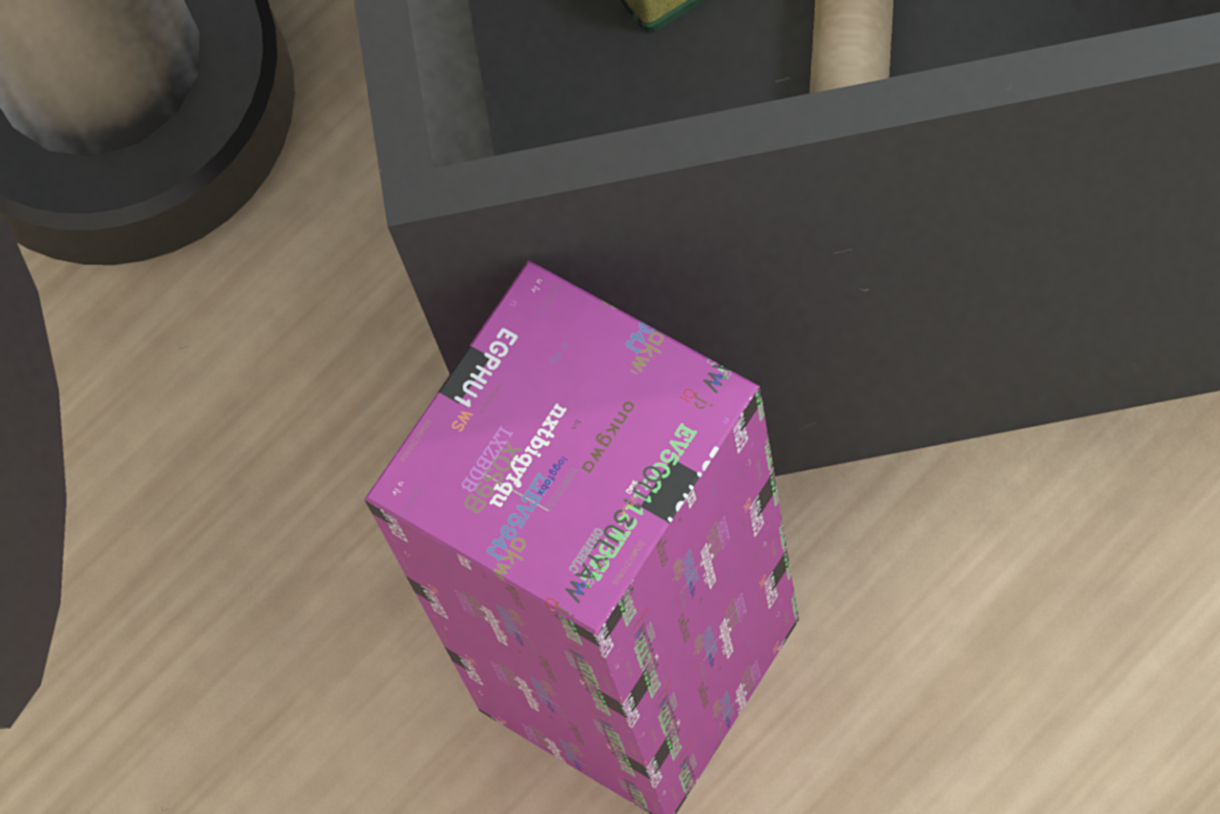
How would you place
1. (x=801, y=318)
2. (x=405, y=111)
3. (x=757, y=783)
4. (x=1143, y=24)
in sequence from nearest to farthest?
(x=405, y=111)
(x=801, y=318)
(x=757, y=783)
(x=1143, y=24)

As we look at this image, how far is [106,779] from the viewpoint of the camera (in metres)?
0.918

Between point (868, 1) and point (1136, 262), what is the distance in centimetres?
16.8

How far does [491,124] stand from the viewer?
0.985 meters

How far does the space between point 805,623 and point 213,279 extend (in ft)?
0.747

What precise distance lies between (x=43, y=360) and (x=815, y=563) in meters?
0.420

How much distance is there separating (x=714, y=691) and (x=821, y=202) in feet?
0.553

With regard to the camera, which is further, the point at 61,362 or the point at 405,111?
the point at 61,362

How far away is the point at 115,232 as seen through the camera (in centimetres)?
95.8

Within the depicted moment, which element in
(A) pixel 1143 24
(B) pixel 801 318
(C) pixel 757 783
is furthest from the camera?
(A) pixel 1143 24

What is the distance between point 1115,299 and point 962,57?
6.13 inches

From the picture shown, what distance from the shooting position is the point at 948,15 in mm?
981

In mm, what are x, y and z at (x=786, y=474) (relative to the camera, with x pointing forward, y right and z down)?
(930, 55, 21)

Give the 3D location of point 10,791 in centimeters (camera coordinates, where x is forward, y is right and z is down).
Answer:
(92.0, -18.4, 11.8)

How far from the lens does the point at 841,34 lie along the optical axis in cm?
94.8

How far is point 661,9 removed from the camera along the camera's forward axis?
980mm

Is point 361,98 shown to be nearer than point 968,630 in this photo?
No

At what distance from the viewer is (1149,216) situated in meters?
0.798

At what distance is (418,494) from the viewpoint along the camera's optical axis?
736mm

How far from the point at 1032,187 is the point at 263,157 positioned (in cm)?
30.4

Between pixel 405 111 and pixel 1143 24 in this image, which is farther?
pixel 1143 24

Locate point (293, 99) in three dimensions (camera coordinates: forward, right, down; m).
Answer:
(0.994, -0.105, -0.102)

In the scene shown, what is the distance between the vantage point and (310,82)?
1.002 meters
